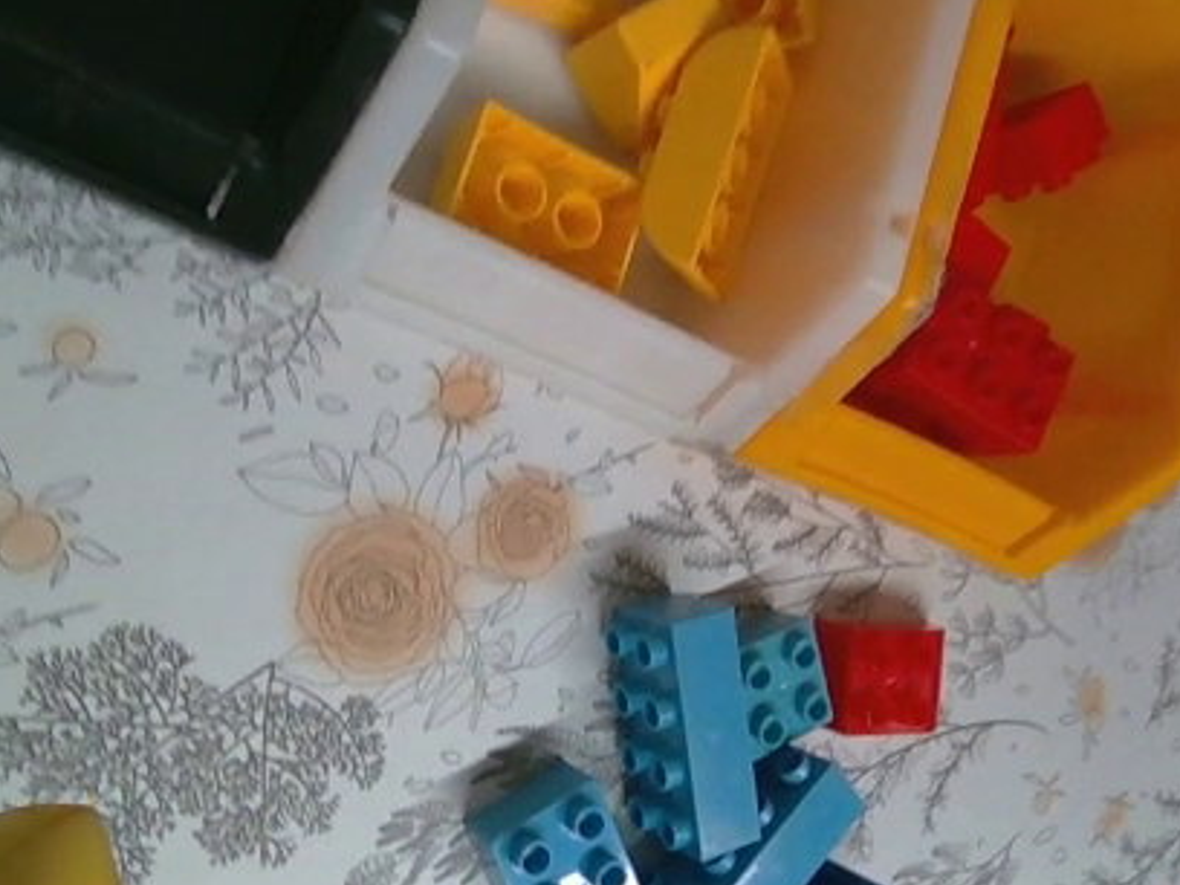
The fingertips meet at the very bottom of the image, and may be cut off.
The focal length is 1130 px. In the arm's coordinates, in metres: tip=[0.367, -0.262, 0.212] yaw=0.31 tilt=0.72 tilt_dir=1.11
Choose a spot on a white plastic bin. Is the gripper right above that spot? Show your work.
White plastic bin: pixel (585, 334)
Spot straight below the gripper: (234, 619)
Offset right in the image: about 0.069 m
Offset up in the image: about 0.065 m
Image right, in the arm's axes = (cos(yaw), sin(yaw)) = (cos(0.31), sin(0.31)) = (0.952, 0.305)
Image up, in the arm's axes = (-sin(yaw), cos(yaw)) = (-0.305, 0.952)
Move = offset right * image right + offset up * image up = 0.069 * (0.952, 0.305) + 0.065 * (-0.305, 0.952) = (0.046, 0.083) m
Target = tip + move = (0.367, -0.262) + (0.046, 0.083) = (0.413, -0.179) m
Distance to move = sqrt(0.046^2 + 0.083^2) = 0.095 m
Lined up (within 0.02 m)? 0.095 >= 0.02, so no
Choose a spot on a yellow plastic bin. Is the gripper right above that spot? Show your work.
Yellow plastic bin: pixel (1164, 59)
Spot straight below the gripper: (234, 619)
Offset right in the image: about 0.263 m
Offset up in the image: about 0.158 m
Image right, in the arm's axes = (cos(yaw), sin(yaw)) = (cos(0.31), sin(0.31)) = (0.952, 0.305)
Image up, in the arm's axes = (-sin(yaw), cos(yaw)) = (-0.305, 0.952)
Move = offset right * image right + offset up * image up = 0.263 * (0.952, 0.305) + 0.158 * (-0.305, 0.952) = (0.202, 0.231) m
Target = tip + move = (0.367, -0.262) + (0.202, 0.231) = (0.569, -0.031) m
Distance to move = sqrt(0.202^2 + 0.231^2) = 0.307 m
Lined up (within 0.02 m)? 0.307 >= 0.02, so no
